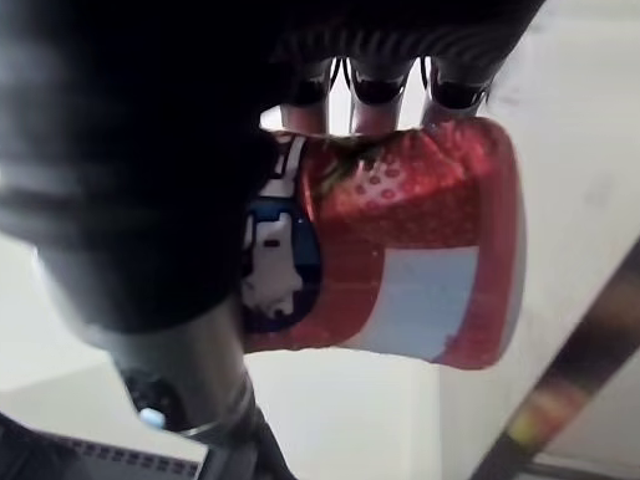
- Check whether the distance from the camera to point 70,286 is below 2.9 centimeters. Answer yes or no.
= No.
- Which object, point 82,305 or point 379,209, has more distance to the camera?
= point 379,209
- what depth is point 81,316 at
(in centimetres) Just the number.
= 6.3
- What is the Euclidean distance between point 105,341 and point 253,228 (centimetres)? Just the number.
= 3.6
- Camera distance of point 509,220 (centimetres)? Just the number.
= 8.4
